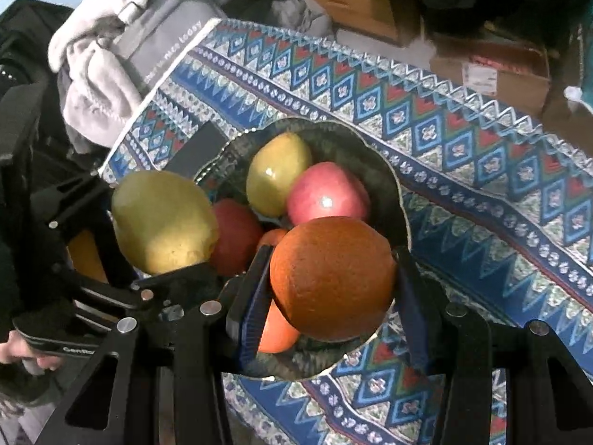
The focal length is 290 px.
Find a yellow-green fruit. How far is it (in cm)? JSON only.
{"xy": [165, 223], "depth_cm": 14.6}
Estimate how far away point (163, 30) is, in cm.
43.1
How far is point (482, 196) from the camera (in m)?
0.22
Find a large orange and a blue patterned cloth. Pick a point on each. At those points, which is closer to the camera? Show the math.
Large orange: pixel (333, 268), depth ~ 8.8 cm
Blue patterned cloth: pixel (524, 230), depth ~ 19.3 cm
Depths: 8.8 < 19.3
Closer: large orange
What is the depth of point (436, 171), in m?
0.26
